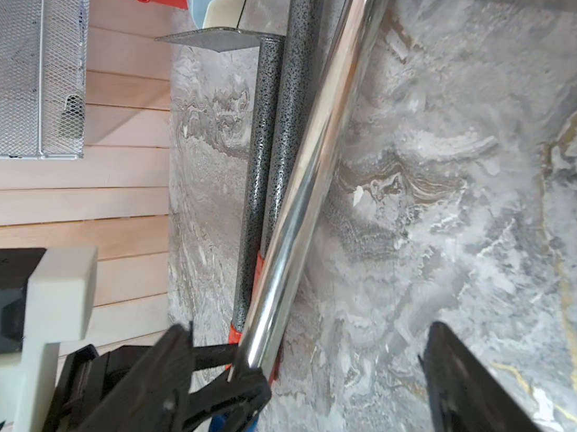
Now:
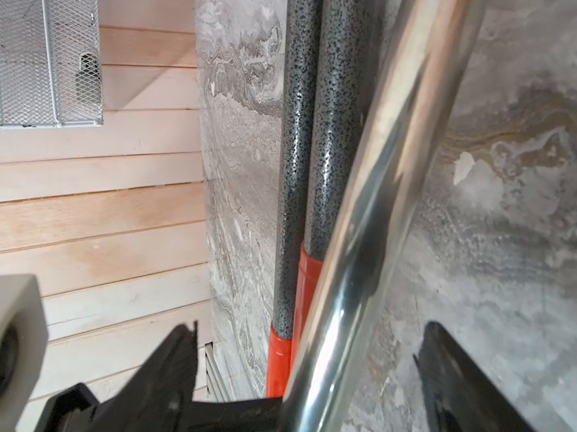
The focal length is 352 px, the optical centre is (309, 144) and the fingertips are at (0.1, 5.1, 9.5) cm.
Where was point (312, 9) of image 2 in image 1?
[272, 90]
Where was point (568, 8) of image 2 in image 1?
[400, 112]
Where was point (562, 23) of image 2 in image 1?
[398, 119]
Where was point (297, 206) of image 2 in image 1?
[256, 224]
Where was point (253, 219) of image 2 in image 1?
[217, 244]
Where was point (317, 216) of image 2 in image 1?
[270, 229]
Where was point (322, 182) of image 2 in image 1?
[274, 205]
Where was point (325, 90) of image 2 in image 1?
[278, 144]
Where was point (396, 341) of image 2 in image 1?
[321, 317]
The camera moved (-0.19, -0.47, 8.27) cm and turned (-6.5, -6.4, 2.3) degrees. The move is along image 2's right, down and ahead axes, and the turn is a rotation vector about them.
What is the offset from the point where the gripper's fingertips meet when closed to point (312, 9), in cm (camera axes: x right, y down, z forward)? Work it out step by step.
Match in image 1: (272, 90)
Lens distortion: small
Corrected for the turn = (272, 90) rotated by (6.5, 6.4, -2.3) degrees = (308, 49)
Disparity in y = 49 - 9 = 40 px
Pixels from centre = 49 - 144 = -95 px
Depth = (focal length * move down - pixels from centre * move ahead) / disparity = (352 * (-0.47) - (-95) * 8.27) / 40 = (-165.44 - (-785.65)) / 40 = 620.21 / 40 = 15.5 cm
Right of the camera ≈ 0.2 cm
Down from the camera ≈ -5.6 cm
From the fingertips = (right, down, depth) - fingertips = (0.2, -5.6, 15.5) - (0.1, 5.1, 9.5) = (0.1, -10.7, 6.0) cm
Would the fingertips close on that exact spot? no
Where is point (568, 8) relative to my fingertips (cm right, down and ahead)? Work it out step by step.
Match in image 1: (400, 112)
Lens distortion: small
Corrected for the turn = (400, 112) rotated by (6.5, 6.4, -2.3) degrees = (443, 64)
Disparity in x = 443 - 568 = -125 px
Pixels from centre = 443 - 309 = 134 px
Depth = (focal length * move right - pixels from centre * move ahead) / disparity = (352 * (-0.19) - 134 * 8.27) / (-125) = (-66.88 - 1108.18) / (-125) = -1175.06 / (-125) = 9.4 cm
Right of the camera ≈ 7.0 cm
Down from the camera ≈ -3.4 cm
From the fingertips = (right, down, depth) - fingertips = (7.0, -3.4, 9.4) - (0.1, 5.1, 9.5) = (6.9, -8.5, -0.1) cm
Would the fingertips close on that exact spot? no
